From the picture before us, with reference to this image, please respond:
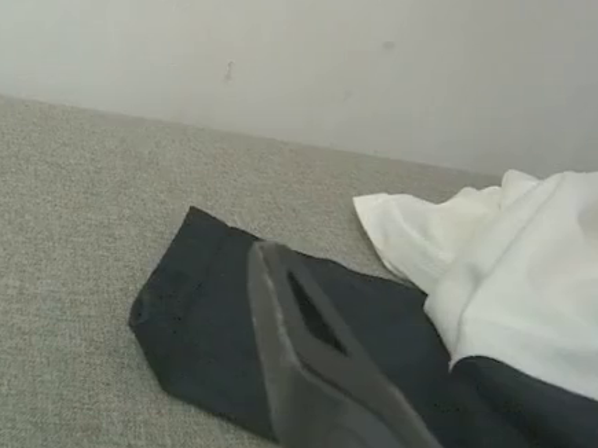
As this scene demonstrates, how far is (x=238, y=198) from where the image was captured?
1.136ft

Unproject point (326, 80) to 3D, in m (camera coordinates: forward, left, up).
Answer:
(0.590, -0.022, 0.122)

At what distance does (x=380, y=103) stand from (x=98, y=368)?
1.468ft

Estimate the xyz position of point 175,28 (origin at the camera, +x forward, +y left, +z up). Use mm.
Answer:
(528, 96, 155)

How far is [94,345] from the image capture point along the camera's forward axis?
0.226 meters

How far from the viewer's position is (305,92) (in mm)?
592

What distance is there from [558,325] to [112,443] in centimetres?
14.4

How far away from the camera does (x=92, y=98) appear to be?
544 mm

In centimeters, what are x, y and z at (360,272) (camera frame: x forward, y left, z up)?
(32.1, -2.6, -2.1)

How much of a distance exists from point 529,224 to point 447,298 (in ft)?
0.134

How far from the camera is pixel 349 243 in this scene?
1.116 feet

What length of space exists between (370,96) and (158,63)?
0.186 meters

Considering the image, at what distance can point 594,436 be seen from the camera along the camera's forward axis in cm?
19.9

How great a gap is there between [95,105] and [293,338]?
50.2 centimetres

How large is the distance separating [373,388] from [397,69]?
54.4cm

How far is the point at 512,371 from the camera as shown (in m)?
0.224

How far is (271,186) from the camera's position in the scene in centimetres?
37.1

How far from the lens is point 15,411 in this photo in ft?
0.638
